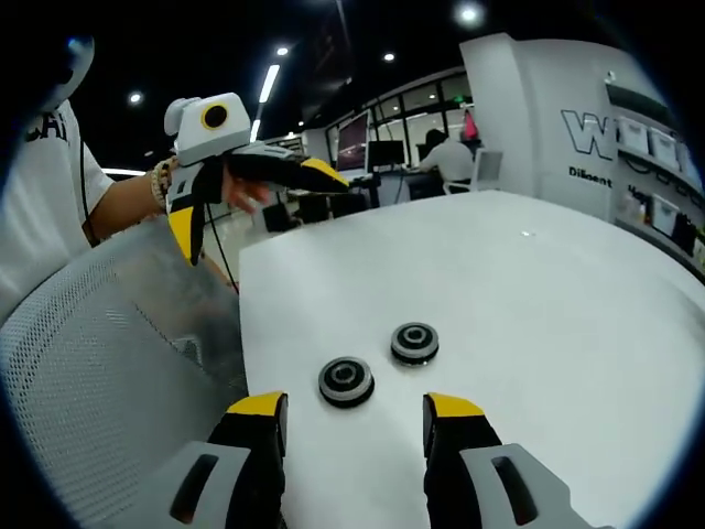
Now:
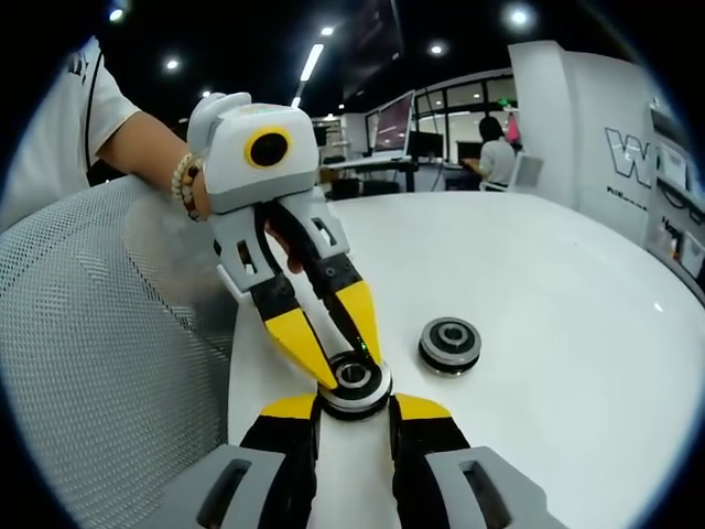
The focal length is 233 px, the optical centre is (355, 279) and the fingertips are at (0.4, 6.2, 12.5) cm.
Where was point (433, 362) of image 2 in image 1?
[402, 357]
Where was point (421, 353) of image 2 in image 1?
[392, 352]
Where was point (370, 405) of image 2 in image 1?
[359, 395]
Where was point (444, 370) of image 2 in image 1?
[412, 363]
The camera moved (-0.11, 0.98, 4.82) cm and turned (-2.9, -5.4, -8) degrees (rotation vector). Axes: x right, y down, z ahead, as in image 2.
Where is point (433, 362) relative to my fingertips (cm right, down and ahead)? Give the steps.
Match in image 1: (402, 357)
Lens distortion: too large to triangulate
Estimated depth ≈ 13.5 cm
Right of the camera ≈ 4.9 cm
Down from the camera ≈ 5.2 cm
From the fingertips = (right, down, depth) − fingertips = (4.9, 5.2, 13.5) − (0.4, 6.2, 12.5) = (4.5, -1.0, 1.0) cm
If I closed now, would that point be between the fingertips? maybe
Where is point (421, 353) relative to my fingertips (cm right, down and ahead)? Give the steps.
Match in image 1: (392, 352)
Lens distortion: too large to triangulate
Estimated depth ≈ 14.4 cm
Right of the camera ≈ 4.3 cm
Down from the camera ≈ 4.9 cm
From the fingertips = (right, down, depth) − fingertips = (4.3, 4.9, 14.4) − (0.4, 6.2, 12.5) = (3.9, -1.3, 1.9) cm
If I closed now, would that point be between the fingertips? no
